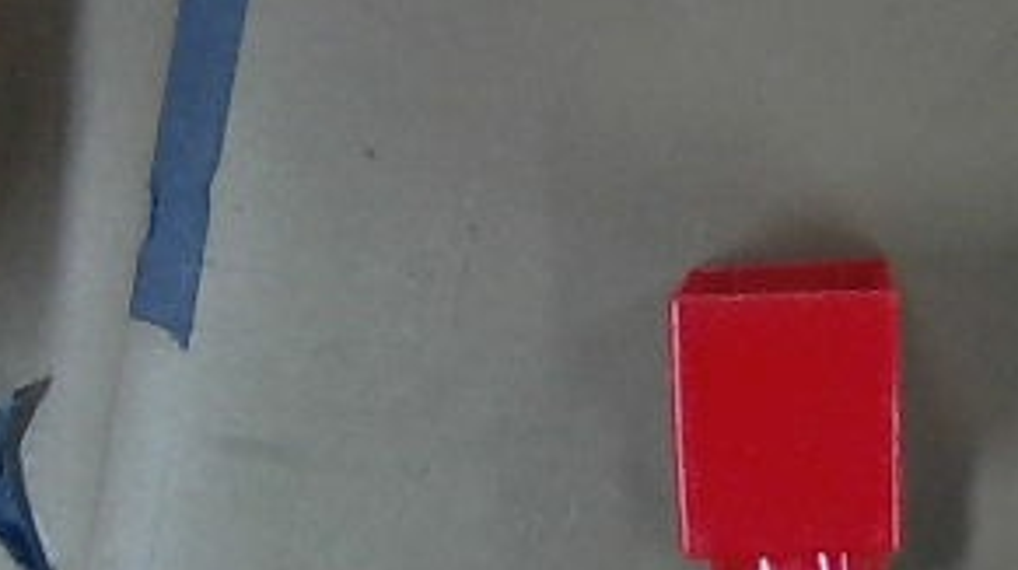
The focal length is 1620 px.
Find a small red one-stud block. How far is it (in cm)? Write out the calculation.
Position in the image: (792, 463)
Opposite edges: (676, 466), (904, 466)
Apparent size = 904 − 676 = 228 px
True size ≈ 3.1 cm
Depth = focal length × true size / apparent size = 1620 × 3.1 / 228 = 22.0 cm
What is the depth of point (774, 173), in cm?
24.2
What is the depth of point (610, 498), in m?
0.256
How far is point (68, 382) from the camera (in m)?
0.258
